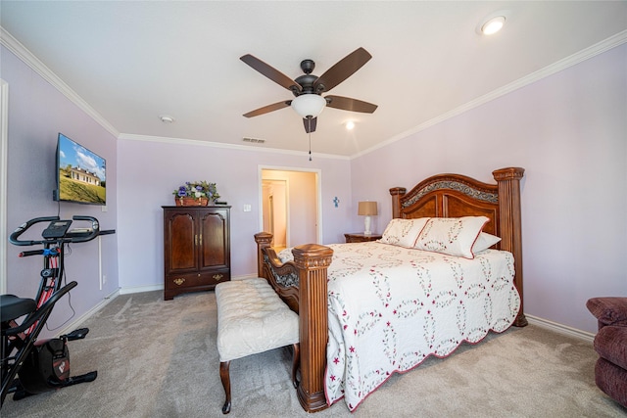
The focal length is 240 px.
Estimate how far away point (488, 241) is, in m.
2.316
